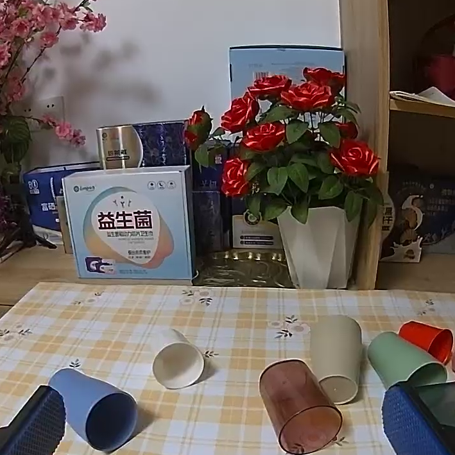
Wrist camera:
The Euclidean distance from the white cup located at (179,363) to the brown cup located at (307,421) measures 200 mm.
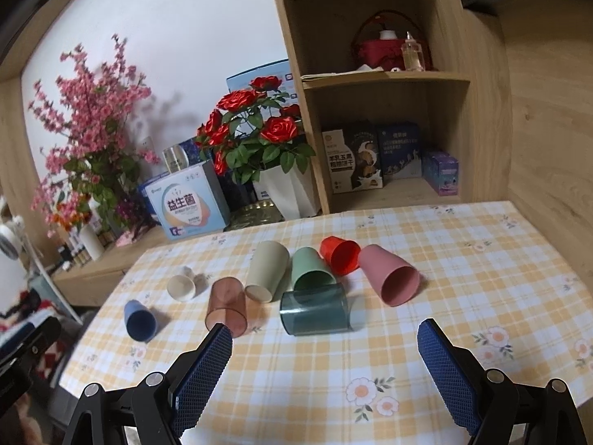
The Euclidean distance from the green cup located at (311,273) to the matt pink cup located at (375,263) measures 106 mm.
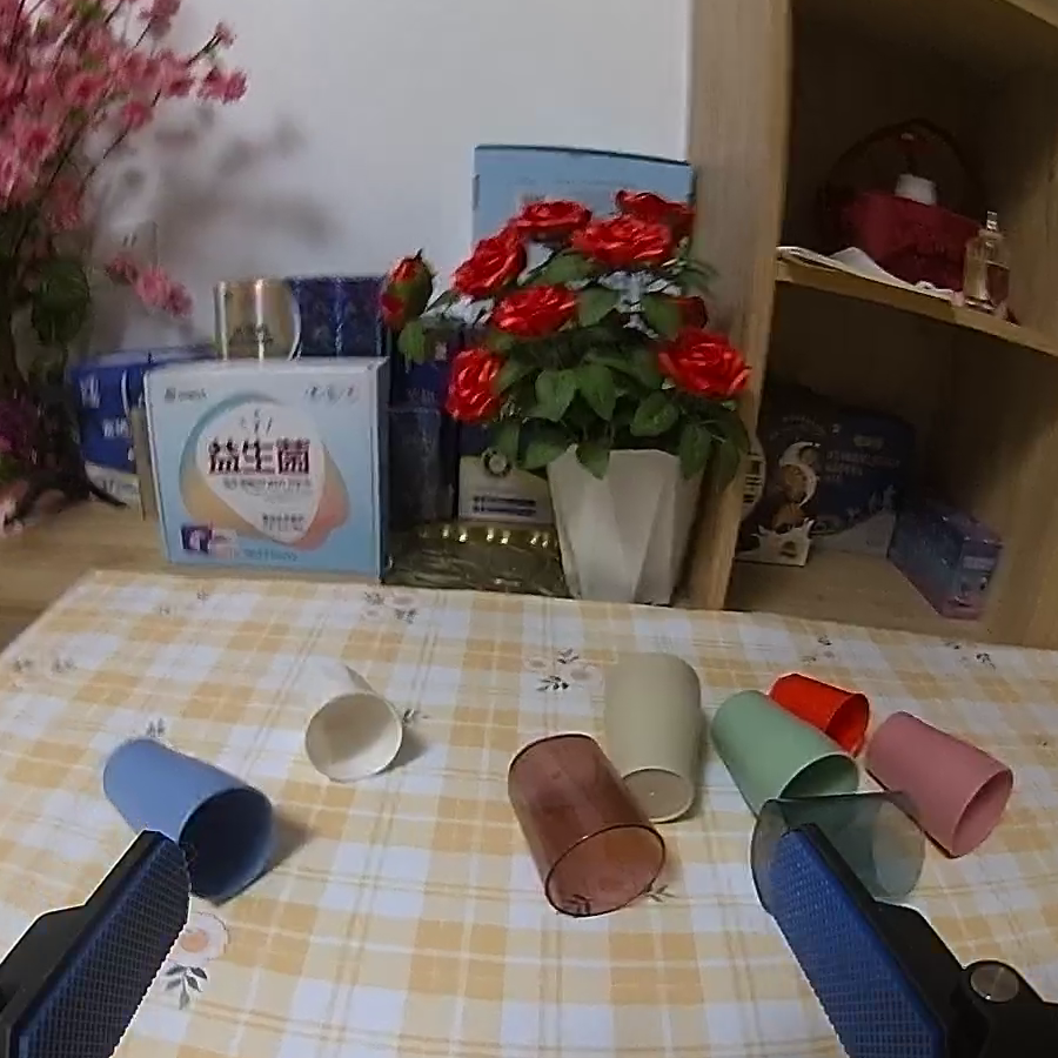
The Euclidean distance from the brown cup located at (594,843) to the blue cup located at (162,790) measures 234 mm.
